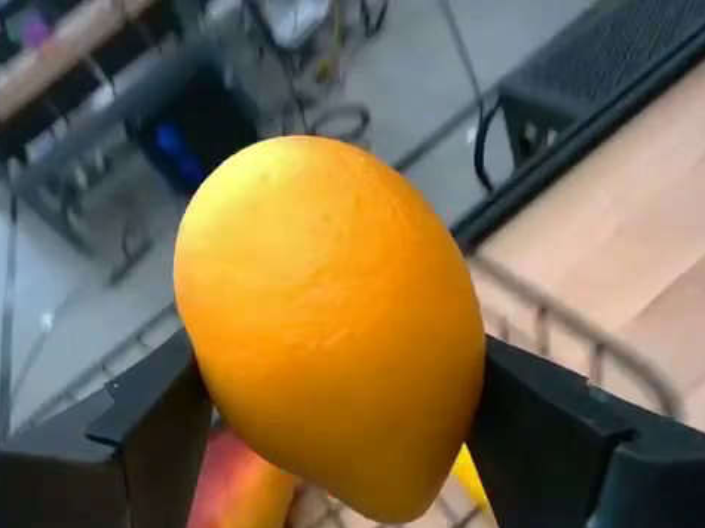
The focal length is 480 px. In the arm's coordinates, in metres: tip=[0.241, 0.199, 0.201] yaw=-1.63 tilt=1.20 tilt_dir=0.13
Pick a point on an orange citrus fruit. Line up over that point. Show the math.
Orange citrus fruit: pixel (328, 321)
Where the gripper would land: (328, 356)
Offset right in the image ≈ 0.012 m
Offset up in the image ≈ -0.018 m, ignoring height (the point only appears above the landing spot because of the viewpoint)
Image right, in the arm's axes = (cos(yaw), sin(yaw)) = (cos(-1.63), sin(-1.63)) = (-0.059, -0.998)
Image up, in the arm's axes = (-sin(yaw), cos(yaw)) = (0.998, -0.059)
Move = offset right × image right + offset up × image up = 0.012 × (-0.059, -0.998) + (-0.018) × (0.998, -0.059) = (-0.019, -0.011) m
Goal = tip + move = (0.241, 0.199) + (-0.019, -0.011) = (0.222, 0.188) m
Length of the move = √((-0.019)² + (-0.011)²) = 0.022 m
Lined up to begin with (within 0.02 m)? 0.022 ≥ 0.02, so no
